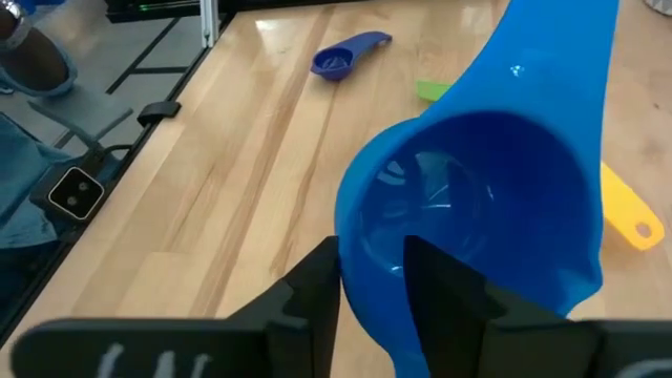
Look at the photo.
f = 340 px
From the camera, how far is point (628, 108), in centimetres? It's about 32.2 cm away.
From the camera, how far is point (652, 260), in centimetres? It's about 23.9 cm away.
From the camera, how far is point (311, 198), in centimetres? It's about 32.4 cm away.
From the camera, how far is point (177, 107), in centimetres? It's about 45.1 cm away.
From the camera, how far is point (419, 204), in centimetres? It's about 12.8 cm away.
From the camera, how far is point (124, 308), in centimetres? It's about 28.9 cm away.
